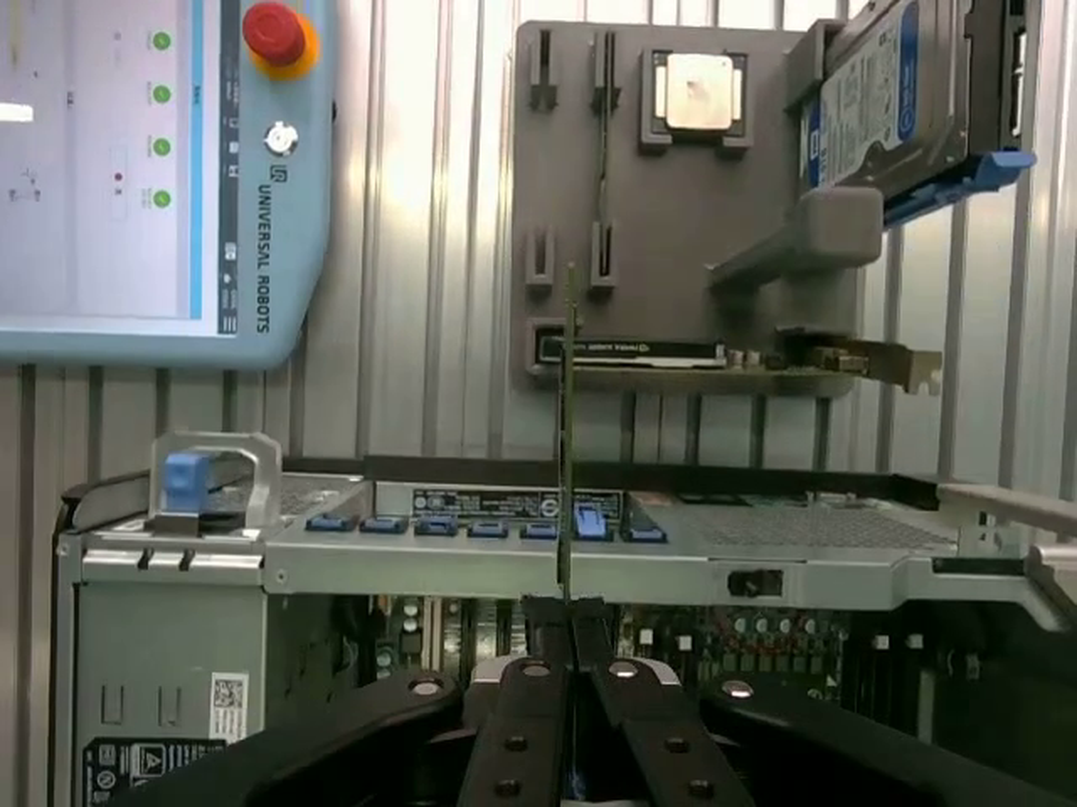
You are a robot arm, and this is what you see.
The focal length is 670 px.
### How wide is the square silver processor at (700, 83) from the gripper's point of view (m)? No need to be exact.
0.04 metres.

